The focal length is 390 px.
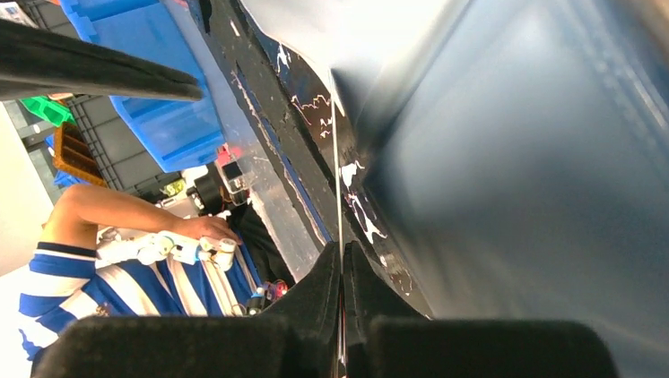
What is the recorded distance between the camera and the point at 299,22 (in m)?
0.145

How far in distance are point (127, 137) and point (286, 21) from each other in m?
2.261

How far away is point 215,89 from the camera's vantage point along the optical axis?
18.82 inches

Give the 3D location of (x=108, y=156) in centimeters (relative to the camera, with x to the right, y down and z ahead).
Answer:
(-119.5, -17.2, 208.6)

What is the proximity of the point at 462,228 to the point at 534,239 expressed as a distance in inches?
1.09

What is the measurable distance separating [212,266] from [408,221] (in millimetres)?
946

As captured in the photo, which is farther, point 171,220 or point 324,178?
point 171,220

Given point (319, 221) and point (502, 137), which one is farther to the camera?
point (319, 221)

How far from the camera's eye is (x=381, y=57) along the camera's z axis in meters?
0.108

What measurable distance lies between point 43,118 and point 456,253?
2685mm

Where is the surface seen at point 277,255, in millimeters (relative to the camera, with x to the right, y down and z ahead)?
(-147, 174, 1011)

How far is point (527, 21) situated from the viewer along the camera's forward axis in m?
0.061

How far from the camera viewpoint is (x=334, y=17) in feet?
0.391

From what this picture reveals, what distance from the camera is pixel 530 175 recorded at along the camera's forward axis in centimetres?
7.6

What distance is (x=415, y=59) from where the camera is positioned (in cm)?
9.4

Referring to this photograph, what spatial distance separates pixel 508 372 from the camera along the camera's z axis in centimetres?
3.0

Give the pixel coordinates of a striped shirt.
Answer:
[101, 273]

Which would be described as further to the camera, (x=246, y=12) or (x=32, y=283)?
(x=32, y=283)
